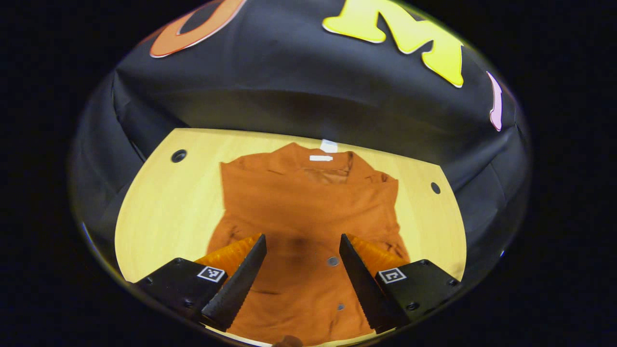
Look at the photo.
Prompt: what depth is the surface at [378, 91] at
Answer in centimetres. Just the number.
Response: 23.9

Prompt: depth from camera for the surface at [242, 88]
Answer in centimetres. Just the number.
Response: 25.9

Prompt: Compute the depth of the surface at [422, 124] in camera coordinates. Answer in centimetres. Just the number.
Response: 29.0

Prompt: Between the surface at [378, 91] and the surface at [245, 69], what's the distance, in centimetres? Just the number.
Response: 26.7

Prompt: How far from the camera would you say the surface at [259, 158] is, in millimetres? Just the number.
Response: 357

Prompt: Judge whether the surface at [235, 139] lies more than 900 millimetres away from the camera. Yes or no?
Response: No.

